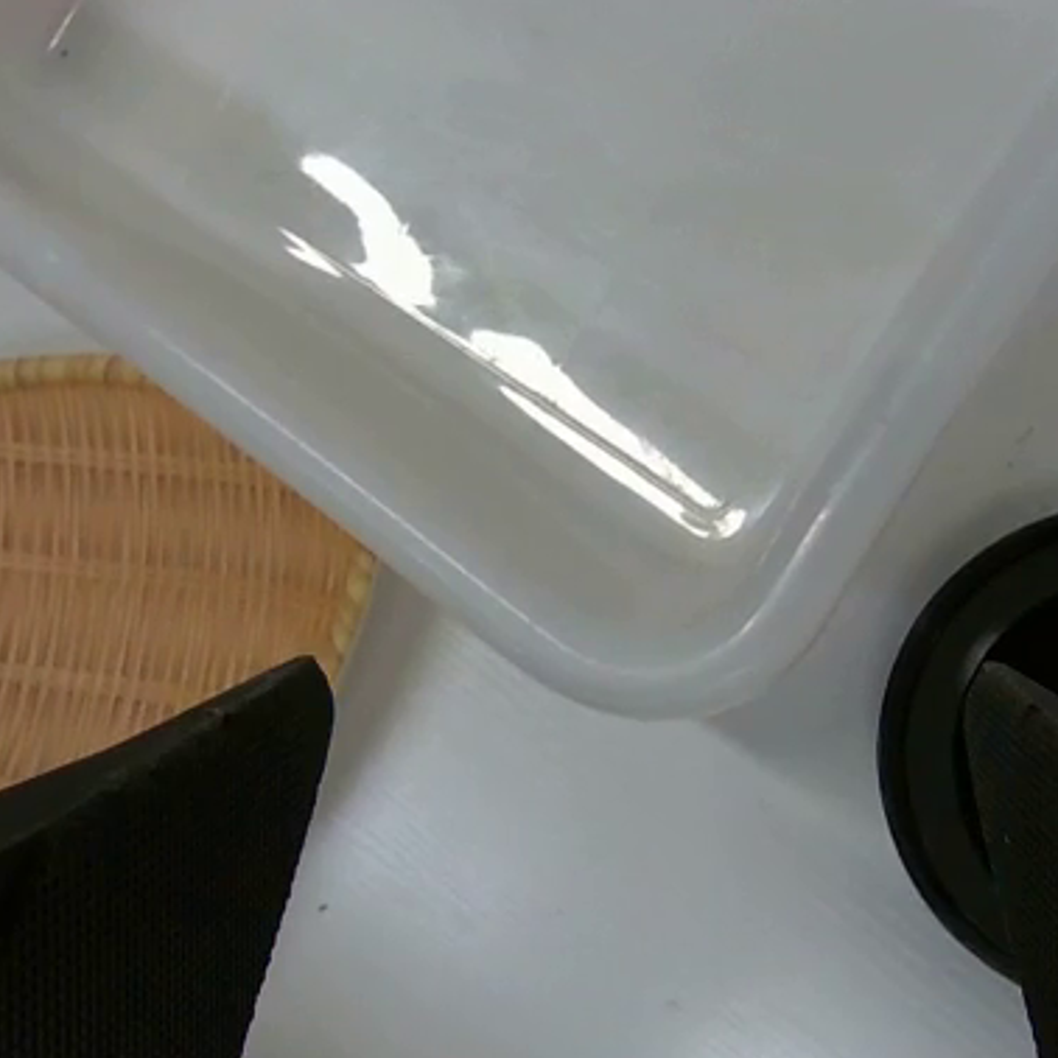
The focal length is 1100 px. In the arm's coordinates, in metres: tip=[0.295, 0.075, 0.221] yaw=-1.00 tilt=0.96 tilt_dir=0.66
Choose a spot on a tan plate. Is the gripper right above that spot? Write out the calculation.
Tan plate: pixel (37, 563)
Spot straight below the gripper: (719, 666)
Error right in the image ≈ -0.252 m
Error up in the image ≈ 0.031 m
Image right, in the arm's axes = (cos(yaw), sin(yaw)) = (cos(-1.00), sin(-1.00)) = (0.540, -0.841)
Image up, in the arm's axes = (-sin(yaw), cos(yaw)) = (0.841, 0.540)
Move = error right × image right + error up × image up = -0.252 × (0.540, -0.841) + 0.031 × (0.841, 0.540) = (-0.110, 0.229) m
New position = tip + move = (0.295, 0.075) + (-0.110, 0.229) = (0.185, 0.304) m
Length of the move = √((-0.110)² + 0.229²) = 0.254 m
Lined up (within 0.02 m)? 0.254 ≥ 0.02, so no
